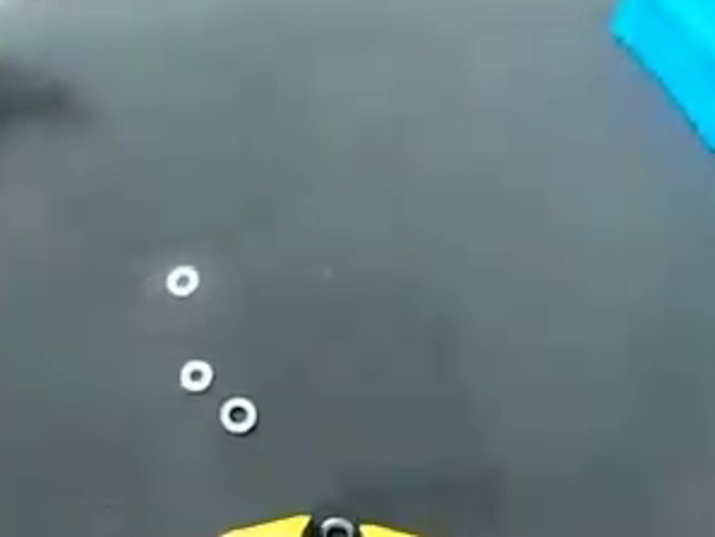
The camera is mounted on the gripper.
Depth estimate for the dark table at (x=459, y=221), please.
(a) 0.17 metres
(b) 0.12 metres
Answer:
a
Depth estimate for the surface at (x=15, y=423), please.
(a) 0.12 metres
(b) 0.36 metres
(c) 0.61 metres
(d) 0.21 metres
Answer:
a
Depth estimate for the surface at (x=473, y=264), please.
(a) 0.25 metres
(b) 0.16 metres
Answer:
b
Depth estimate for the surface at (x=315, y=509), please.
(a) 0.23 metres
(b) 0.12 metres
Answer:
b
